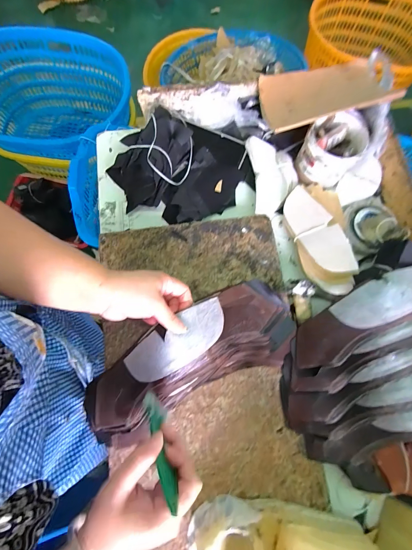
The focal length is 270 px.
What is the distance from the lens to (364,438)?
382 millimetres

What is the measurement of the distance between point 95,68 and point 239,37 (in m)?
0.592

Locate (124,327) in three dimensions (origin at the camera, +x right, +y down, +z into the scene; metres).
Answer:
(-0.129, 0.083, 0.429)

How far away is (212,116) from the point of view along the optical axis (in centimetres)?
52.0

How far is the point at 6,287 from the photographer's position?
288mm

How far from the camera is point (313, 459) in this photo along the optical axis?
38.9 cm

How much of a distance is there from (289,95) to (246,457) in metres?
0.600

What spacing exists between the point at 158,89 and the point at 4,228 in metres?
0.357

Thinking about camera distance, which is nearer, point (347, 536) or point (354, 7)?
point (347, 536)

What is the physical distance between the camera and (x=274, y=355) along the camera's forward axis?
16.20 inches

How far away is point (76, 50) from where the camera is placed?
106.4cm

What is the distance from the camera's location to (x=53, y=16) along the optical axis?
1601 millimetres

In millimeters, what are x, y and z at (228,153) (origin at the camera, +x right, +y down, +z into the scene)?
(43, -230, 515)

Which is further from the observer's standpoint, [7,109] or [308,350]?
[7,109]

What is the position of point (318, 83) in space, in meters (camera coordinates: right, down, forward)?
(0.198, -0.338, 0.482)

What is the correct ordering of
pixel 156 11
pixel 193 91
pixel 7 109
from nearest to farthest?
1. pixel 193 91
2. pixel 7 109
3. pixel 156 11

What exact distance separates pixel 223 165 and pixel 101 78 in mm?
981

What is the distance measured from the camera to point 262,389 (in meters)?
0.409

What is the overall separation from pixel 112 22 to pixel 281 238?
1850 millimetres

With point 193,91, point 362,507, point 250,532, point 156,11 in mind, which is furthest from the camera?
point 156,11

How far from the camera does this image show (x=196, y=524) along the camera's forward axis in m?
0.365

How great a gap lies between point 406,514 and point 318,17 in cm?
180.3

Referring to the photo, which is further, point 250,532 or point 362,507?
point 362,507
